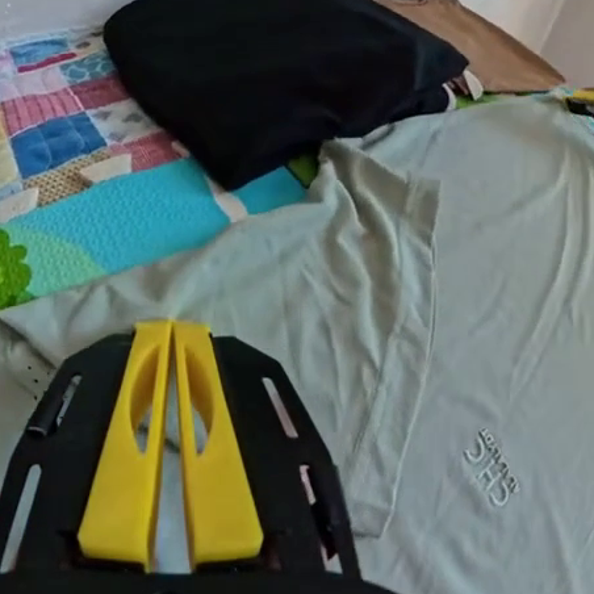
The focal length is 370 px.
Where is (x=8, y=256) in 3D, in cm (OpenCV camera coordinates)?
(-28.9, -4.7, 29.8)

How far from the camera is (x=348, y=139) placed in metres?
0.450

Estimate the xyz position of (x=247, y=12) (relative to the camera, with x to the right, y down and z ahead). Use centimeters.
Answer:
(-4.4, -44.9, 49.4)

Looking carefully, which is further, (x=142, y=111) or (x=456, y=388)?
(x=142, y=111)

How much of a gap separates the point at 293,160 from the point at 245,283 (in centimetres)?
19.0

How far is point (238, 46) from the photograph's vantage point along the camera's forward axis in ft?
1.471

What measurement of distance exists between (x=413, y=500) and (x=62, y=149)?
552mm

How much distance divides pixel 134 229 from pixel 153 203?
4.1 cm

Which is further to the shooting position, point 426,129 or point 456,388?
point 426,129

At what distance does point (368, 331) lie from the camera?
347 millimetres

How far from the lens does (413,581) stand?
25.2 centimetres

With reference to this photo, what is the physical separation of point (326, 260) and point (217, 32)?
39.3cm

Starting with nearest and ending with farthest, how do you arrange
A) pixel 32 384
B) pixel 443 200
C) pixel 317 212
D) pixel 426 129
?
1. pixel 32 384
2. pixel 317 212
3. pixel 443 200
4. pixel 426 129

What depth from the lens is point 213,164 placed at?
1.313 ft

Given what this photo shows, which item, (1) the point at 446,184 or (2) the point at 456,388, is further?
(1) the point at 446,184

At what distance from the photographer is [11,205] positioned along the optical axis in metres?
0.330

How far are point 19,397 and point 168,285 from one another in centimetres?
16.4

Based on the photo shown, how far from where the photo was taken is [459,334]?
1.210 ft

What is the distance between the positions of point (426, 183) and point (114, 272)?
37.7 cm

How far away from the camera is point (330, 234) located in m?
0.386

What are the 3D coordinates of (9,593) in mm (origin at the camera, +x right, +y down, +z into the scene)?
(-40, 47, 33)

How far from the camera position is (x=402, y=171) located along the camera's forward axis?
45.5 cm

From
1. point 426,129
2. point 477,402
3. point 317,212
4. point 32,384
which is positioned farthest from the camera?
point 426,129
